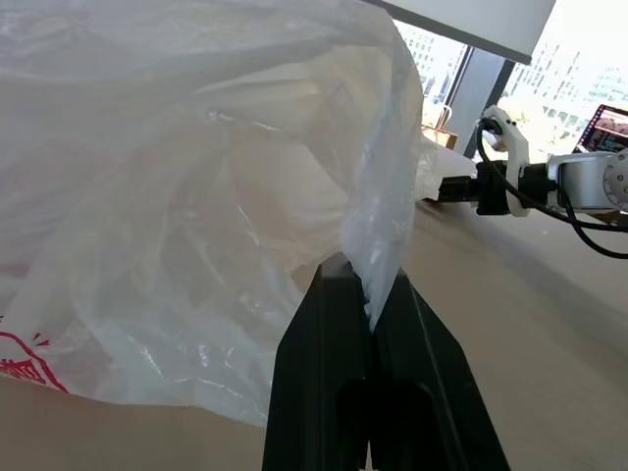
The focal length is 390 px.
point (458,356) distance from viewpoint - 2.5 inches.
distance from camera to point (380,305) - 2.7 inches.
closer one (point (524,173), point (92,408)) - Point (92,408).
